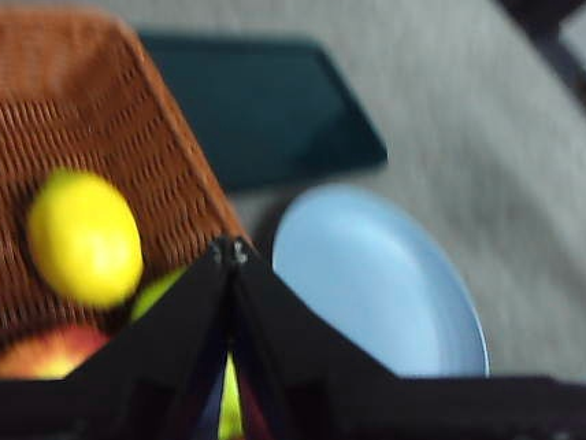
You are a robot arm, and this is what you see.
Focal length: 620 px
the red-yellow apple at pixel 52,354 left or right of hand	Left.
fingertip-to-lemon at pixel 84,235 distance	0.196 m.
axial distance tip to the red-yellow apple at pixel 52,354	0.094 m.
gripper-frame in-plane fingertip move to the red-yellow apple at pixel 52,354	Left: 0.073 m and down: 0.104 m.
